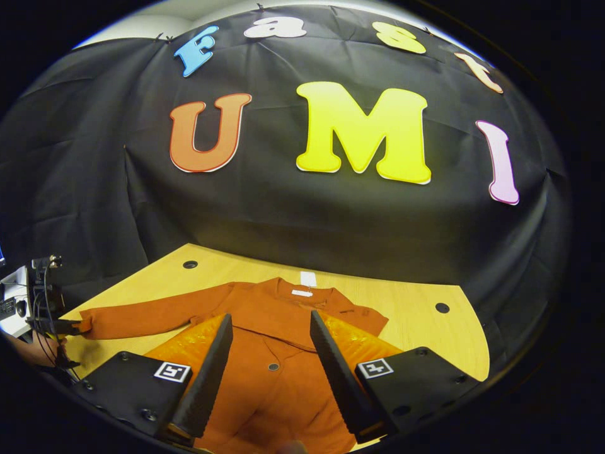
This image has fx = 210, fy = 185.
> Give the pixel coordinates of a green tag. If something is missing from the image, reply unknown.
unknown
> Find a rust-orange shirt and give the pixel. If something is missing from the image, reply unknown.
(275, 353)
> Point to a light wooden table, then give the depth in inches. If something is missing from the image, reply unknown.
(413, 318), 17.2 inches
